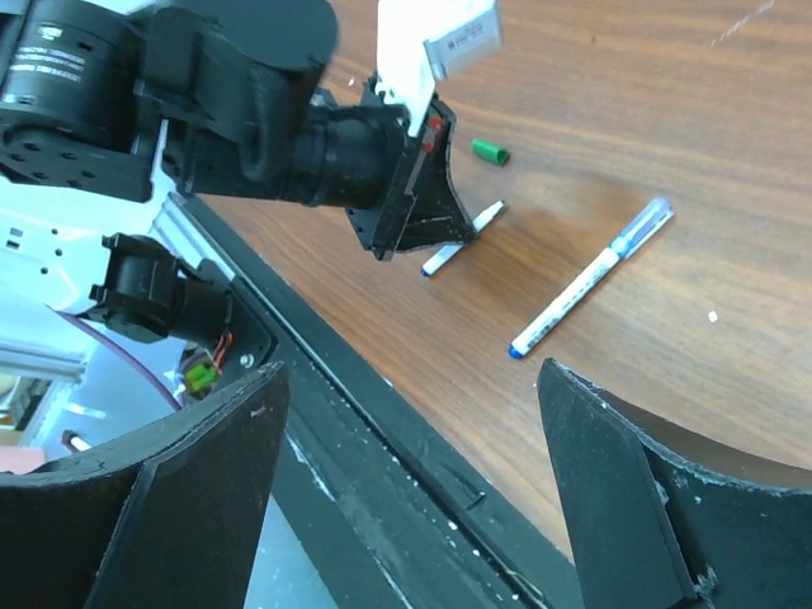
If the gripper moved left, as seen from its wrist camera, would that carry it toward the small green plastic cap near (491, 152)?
No
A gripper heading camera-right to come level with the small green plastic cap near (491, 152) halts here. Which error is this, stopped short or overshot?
Stopped short
